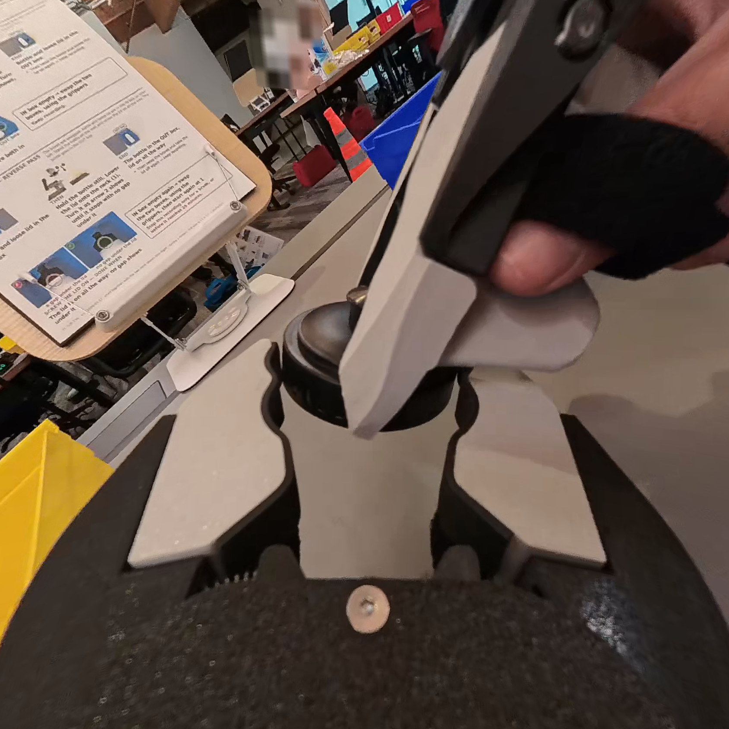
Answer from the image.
The surface at [404, 511] lies at roughly 7.9 inches from the camera.
The photo places the surface at [307, 163] at a depth of 163.0 inches.
Between the surface at [688, 524] and the surface at [266, 654], the more distant from the lens is the surface at [688, 524].
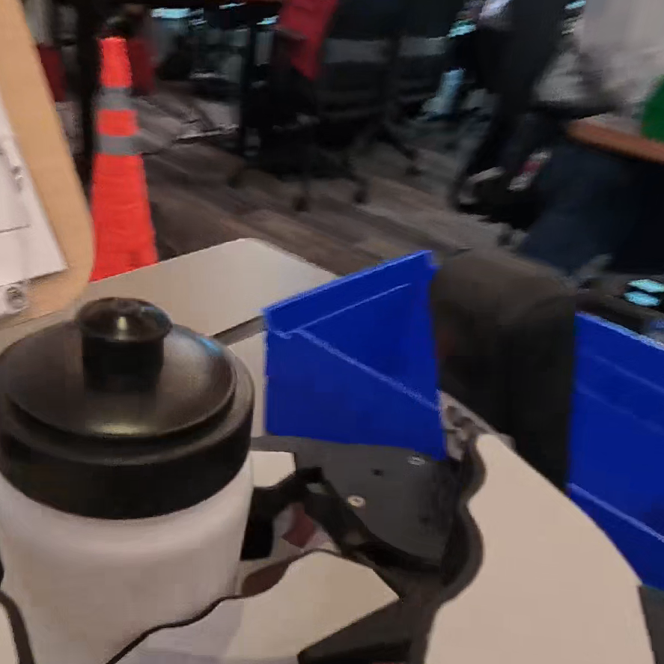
The surface at [304, 92] lies at roughly 116.3 inches from the camera.
The photo places the surface at [35, 299] at a depth of 13.6 inches.
Between the surface at [406, 96] and the surface at [394, 237], the more distant from the lens is the surface at [406, 96].
